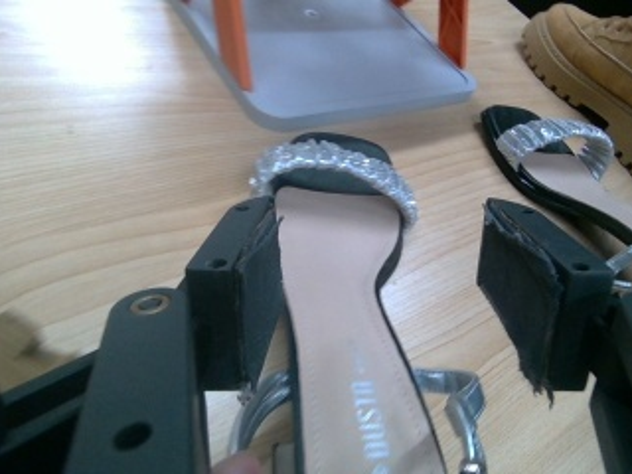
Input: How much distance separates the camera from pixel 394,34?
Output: 0.419 m
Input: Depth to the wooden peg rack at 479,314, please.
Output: This image doesn't seem to have a wooden peg rack in it.
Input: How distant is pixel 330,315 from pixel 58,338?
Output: 0.112 m
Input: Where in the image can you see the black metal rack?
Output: I don't see the black metal rack anywhere in the frame.
